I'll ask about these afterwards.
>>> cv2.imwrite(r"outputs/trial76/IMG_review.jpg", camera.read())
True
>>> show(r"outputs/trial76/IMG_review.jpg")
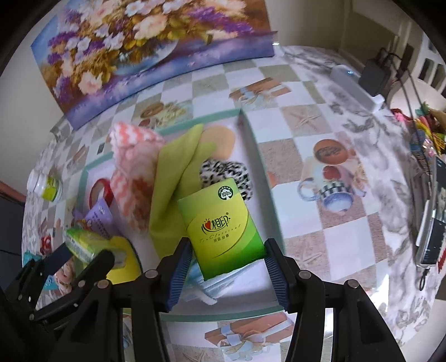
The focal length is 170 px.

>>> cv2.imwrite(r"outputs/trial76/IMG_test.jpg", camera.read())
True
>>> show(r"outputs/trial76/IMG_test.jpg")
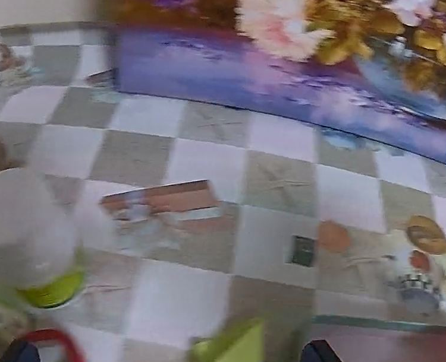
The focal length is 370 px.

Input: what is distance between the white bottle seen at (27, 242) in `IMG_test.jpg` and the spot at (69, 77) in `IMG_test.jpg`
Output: I get 28.0 centimeters.
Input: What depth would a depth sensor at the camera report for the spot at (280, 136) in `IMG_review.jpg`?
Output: 20.7 centimeters from the camera.
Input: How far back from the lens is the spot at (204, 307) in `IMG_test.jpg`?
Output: Its depth is about 24.2 centimeters.
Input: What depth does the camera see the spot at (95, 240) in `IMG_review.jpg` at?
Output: 12.6 centimeters, roughly.
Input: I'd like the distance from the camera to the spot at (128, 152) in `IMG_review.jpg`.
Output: The spot at (128, 152) in `IMG_review.jpg` sits about 17.2 centimeters away.
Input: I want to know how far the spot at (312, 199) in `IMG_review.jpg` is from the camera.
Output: That's 17.5 centimeters.
